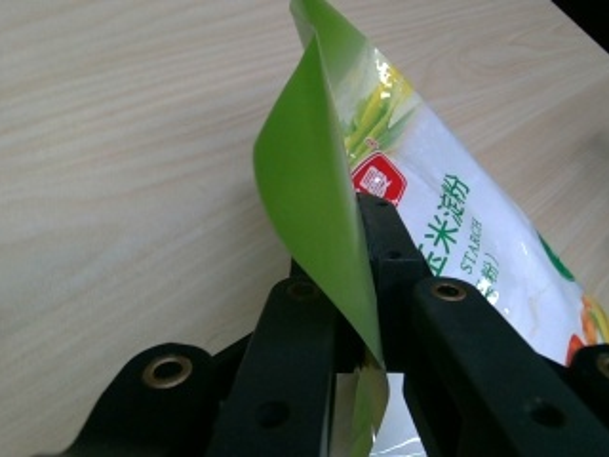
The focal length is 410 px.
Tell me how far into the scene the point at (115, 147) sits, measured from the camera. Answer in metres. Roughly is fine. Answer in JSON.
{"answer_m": 0.19}
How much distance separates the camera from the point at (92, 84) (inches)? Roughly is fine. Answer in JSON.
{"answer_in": 8}
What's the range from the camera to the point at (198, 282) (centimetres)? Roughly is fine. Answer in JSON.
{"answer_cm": 17}
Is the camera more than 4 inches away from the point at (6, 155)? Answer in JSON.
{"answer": true}
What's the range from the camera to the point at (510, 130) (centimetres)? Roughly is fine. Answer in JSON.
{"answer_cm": 30}
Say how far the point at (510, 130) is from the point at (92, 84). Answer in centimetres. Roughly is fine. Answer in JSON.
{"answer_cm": 27}
